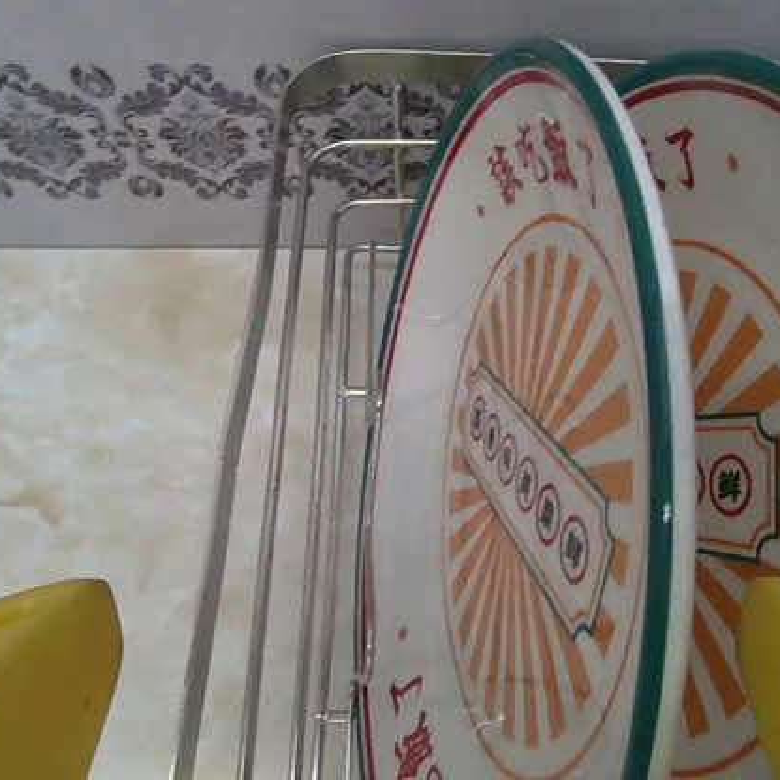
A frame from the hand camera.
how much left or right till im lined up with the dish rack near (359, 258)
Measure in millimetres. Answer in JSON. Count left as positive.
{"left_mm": 28}
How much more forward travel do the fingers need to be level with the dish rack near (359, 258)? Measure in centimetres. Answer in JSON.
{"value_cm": 24.3}
